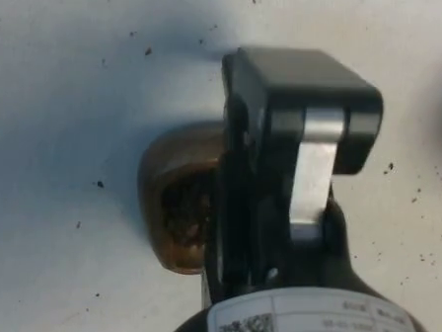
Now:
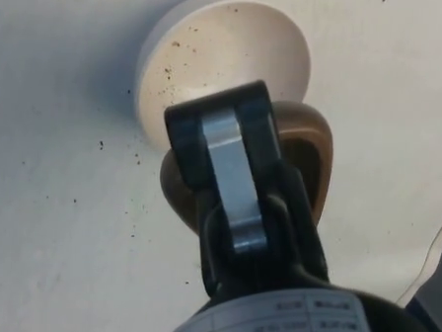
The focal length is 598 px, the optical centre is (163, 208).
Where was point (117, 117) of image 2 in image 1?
[436, 136]
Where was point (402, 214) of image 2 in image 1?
out of view
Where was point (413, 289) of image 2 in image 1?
out of view
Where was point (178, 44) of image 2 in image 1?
out of view
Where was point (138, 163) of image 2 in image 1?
[414, 201]
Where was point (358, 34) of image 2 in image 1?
out of view
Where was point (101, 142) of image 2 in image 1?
[391, 165]
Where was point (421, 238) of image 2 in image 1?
out of view
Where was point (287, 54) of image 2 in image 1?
out of view
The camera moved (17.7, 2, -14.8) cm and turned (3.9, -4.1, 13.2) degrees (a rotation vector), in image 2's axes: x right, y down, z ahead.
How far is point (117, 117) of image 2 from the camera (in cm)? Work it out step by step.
In image 1: (436, 136)
Lens distortion: small
Corrected for the turn = (436, 136) rotated by (-3.9, 4.1, -13.2) degrees = (466, 108)
Disparity in x = 466 - 117 = 349 px
Pixels from centre = 466 - 163 = 303 px
Depth = (focal length · move right - pixels from centre · move ahead) / disparity = (598 · 17.7 - 303 · (-14.8)) / 349 = (10584.6 - (-4484.4)) / 349 = 15069 / 349 = 43.2 cm
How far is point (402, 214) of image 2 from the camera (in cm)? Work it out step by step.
In image 1: out of view, so can't triangulate
Depth by eye ≈ 59.3 cm
